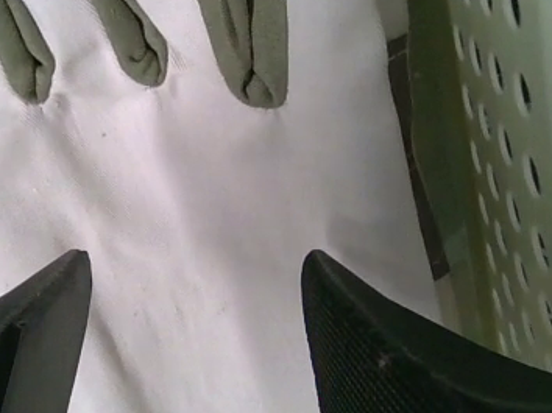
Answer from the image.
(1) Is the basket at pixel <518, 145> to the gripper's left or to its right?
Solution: Right, as far as I can tell.
